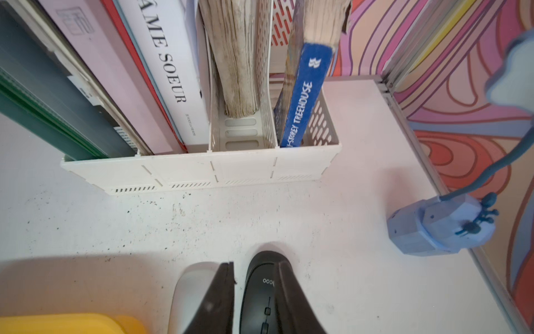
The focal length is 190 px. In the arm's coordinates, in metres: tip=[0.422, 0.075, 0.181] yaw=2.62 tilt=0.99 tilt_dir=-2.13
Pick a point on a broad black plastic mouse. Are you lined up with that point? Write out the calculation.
Broad black plastic mouse: pixel (258, 311)
Where the gripper would land if lowered vertically: (251, 279)
Offset right in the picture ≈ 0.009 m
Offset up in the picture ≈ -0.030 m
Picture right, in the arm's axes = (cos(yaw), sin(yaw)) = (cos(2.62), sin(2.62)) = (-0.867, 0.498)
Picture up, in the arm's axes = (-sin(yaw), cos(yaw)) = (-0.498, -0.867)
Move = offset right * picture right + offset up * picture up = 0.009 * (-0.867, 0.498) + (-0.030) * (-0.498, -0.867) = (0.007, 0.030) m
New position = tip + move = (0.422, 0.075) + (0.007, 0.030) = (0.429, 0.105) m
Distance to move = sqrt(0.007^2 + 0.030^2) = 0.031 m
Lined up (within 0.02 m)? 0.031 >= 0.02, so no
